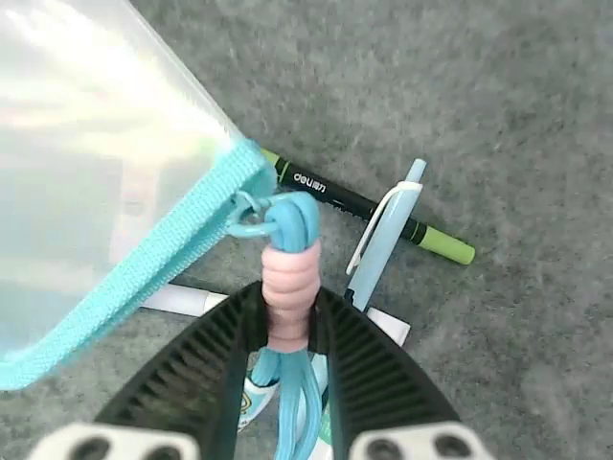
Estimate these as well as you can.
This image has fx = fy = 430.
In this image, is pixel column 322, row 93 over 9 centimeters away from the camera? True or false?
True.
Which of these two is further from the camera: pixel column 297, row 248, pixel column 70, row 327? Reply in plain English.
Pixel column 70, row 327 is farther.
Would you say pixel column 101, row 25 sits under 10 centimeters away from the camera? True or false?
False.
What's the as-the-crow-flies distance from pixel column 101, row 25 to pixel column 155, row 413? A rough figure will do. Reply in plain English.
It comes to 20 centimeters.
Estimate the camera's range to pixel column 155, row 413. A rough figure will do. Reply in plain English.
Maybe 8 centimeters.
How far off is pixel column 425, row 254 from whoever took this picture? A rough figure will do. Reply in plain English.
That's 21 centimeters.
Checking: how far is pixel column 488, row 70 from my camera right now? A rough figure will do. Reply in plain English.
I'd estimate 21 centimeters.
